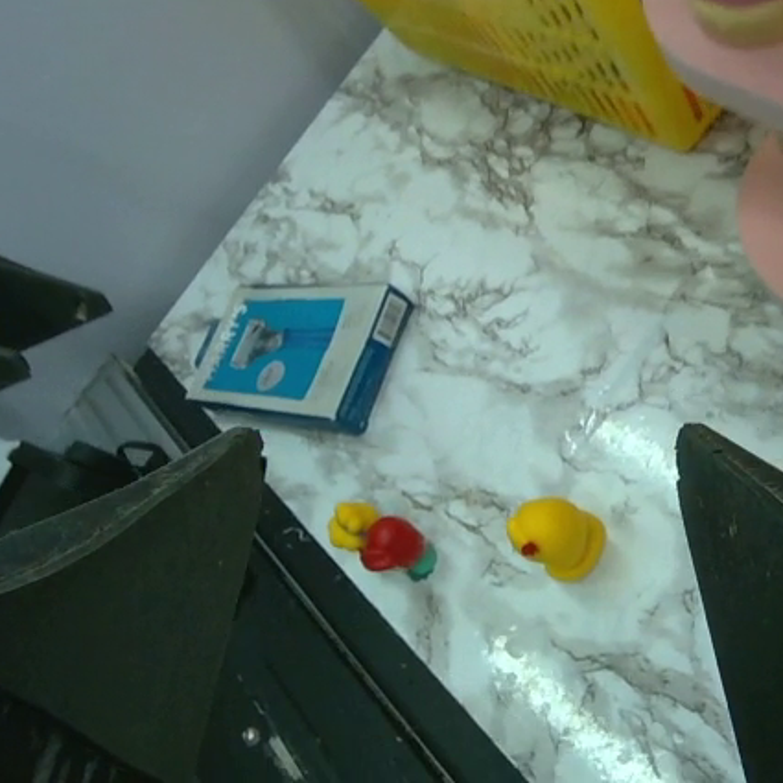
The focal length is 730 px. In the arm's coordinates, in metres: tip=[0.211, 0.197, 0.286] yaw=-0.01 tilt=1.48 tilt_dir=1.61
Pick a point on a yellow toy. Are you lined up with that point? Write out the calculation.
Yellow toy: pixel (559, 535)
Spot straight below the gripper: (759, 659)
Offset right in the picture ≈ -0.078 m
Offset up in the picture ≈ 0.060 m
Picture right, in the arm's axes = (cos(yaw), sin(yaw)) = (cos(-0.01), sin(-0.01)) = (1.000, -0.010)
Picture up, in the arm's axes = (-sin(yaw), cos(yaw)) = (0.010, 1.000)
Move = offset right · picture right + offset up · picture up = -0.078 · (1.000, -0.010) + 0.060 · (0.010, 1.000) = (-0.077, 0.061) m
Goal = tip + move = (0.211, 0.197) + (-0.077, 0.061) = (0.134, 0.258) m
Length of the move = √((-0.077)² + 0.061²) = 0.098 m
Lined up (within 0.02 m)? 0.098 ≥ 0.02, so no
